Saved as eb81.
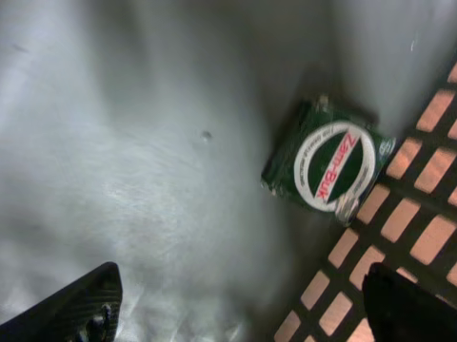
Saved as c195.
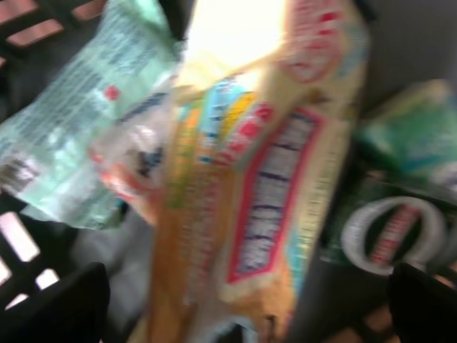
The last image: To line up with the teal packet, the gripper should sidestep left.
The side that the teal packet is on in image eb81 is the right.
